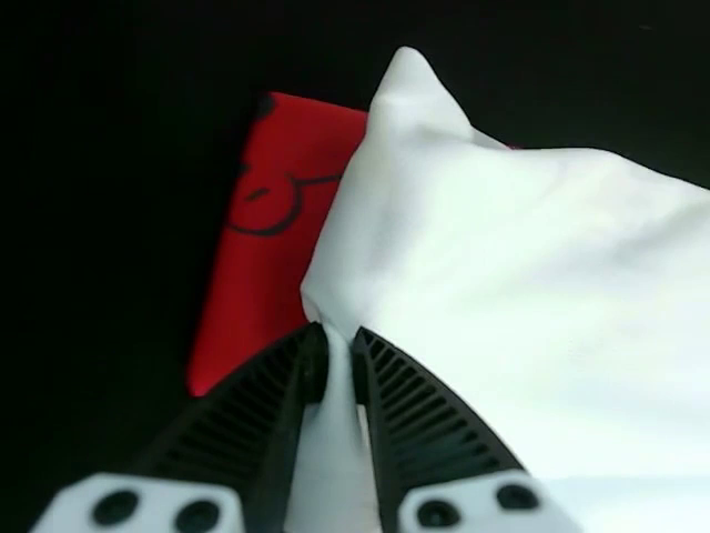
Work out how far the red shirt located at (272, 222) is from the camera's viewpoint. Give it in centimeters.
17.7 cm or so.
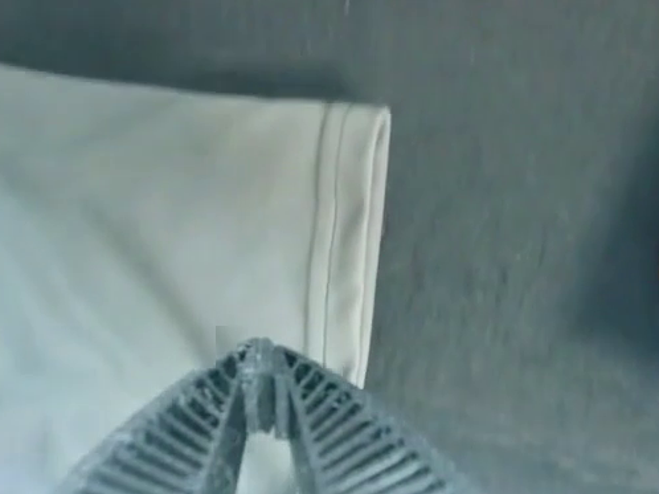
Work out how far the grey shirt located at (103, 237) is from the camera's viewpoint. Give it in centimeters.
22.0 cm or so.
